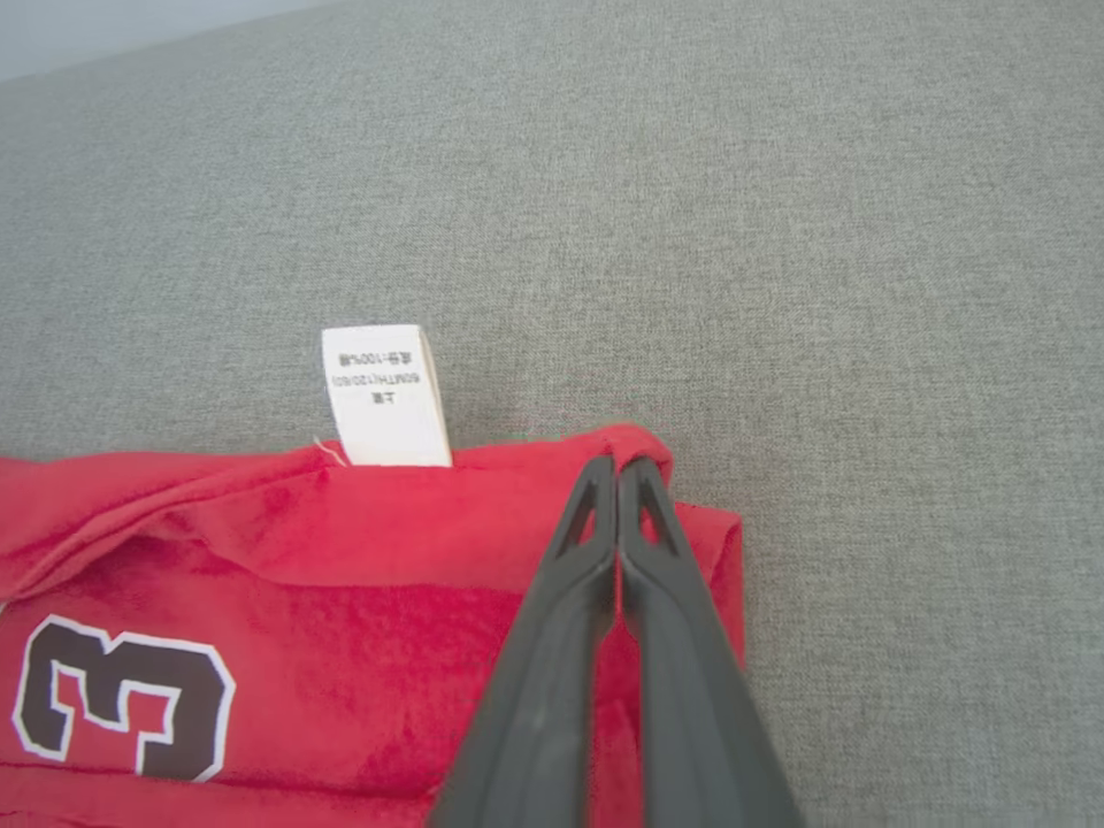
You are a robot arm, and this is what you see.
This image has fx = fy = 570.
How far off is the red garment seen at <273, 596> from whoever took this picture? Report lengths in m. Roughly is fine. ~0.16 meters
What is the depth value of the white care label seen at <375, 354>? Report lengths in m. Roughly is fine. ~0.12 meters
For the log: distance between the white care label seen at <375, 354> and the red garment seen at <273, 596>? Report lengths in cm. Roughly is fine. ~9 centimeters
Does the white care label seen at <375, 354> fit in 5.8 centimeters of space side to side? yep
